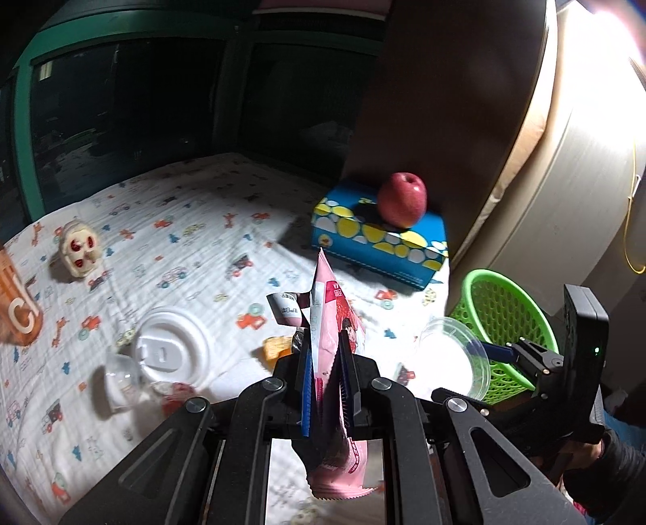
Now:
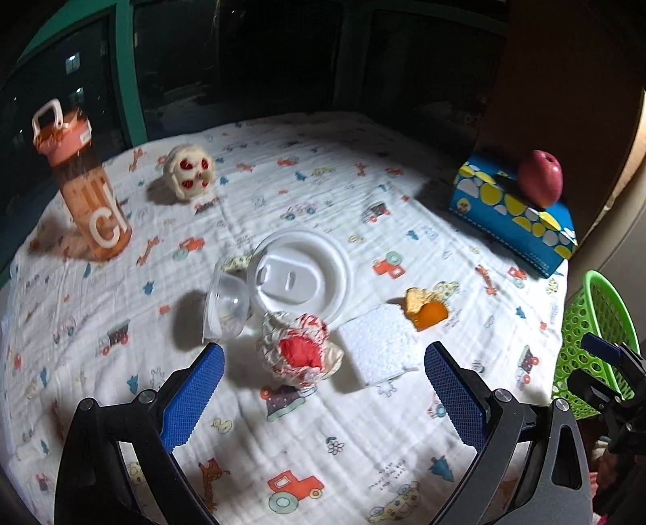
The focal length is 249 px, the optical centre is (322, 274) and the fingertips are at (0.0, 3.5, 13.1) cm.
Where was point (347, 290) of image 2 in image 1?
[209, 354]
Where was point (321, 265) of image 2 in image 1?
[182, 338]
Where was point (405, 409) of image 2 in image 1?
[282, 441]
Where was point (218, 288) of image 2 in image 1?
[113, 366]
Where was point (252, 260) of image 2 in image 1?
[134, 338]
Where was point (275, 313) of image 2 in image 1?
[155, 384]
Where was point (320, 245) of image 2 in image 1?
[177, 322]
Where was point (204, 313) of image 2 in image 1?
[107, 389]
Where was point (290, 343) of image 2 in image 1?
[169, 406]
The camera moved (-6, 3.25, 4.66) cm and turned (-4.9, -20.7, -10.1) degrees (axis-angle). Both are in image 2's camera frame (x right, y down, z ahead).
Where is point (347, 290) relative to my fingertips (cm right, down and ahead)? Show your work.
Same point in image 1: (209, 354)
Lens distortion: too large to triangulate
Depth ~ 21.2 cm
Right of the camera = (x - centre x) * depth / focal length = (347 - 322) * 21.2 / 249 = 2.1 cm
Down from the camera = (y - centre y) * depth / focal length = (290 - 274) * 21.2 / 249 = 1.4 cm
From the fingertips = (right, down, depth) - fingertips = (2.1, 1.4, 21.2) - (0.0, 3.5, 13.1) = (2.1, -2.1, 8.1) cm
Between the fingers? no
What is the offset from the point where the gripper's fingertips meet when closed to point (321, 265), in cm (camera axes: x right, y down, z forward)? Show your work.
Same point in image 1: (182, 338)
Lens distortion: too large to triangulate
Depth ~ 20.5 cm
Right of the camera = (x - centre x) * depth / focal length = (321 - 322) * 20.5 / 249 = -0.1 cm
Down from the camera = (y - centre y) * depth / focal length = (265 - 274) * 20.5 / 249 = -0.7 cm
From the fingertips = (right, down, depth) - fingertips = (-0.1, -0.7, 20.5) - (0.0, 3.5, 13.1) = (-0.1, -4.2, 7.4) cm
Between the fingers? no
